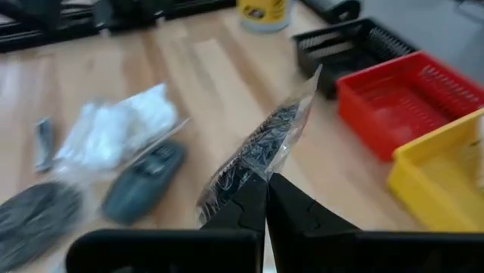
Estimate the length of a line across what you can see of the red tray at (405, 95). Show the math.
Physical size ≈ 15.1 cm
Edge pixels: (352, 127), (450, 70)
Size in pixels = √((450 - 352)² + (127 - 70)²) = 113 px
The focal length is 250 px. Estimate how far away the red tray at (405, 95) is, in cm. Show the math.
Distance = focal length · physical size / size in pixels = 250 · 15.1 / 113 = 33.4 cm
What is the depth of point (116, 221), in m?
0.225
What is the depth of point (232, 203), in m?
0.073
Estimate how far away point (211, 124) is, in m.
0.336
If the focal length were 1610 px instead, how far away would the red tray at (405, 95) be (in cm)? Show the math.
Distance = focal length · physical size / size in pixels = 1610 · 15.1 / 113 = 215.1 cm
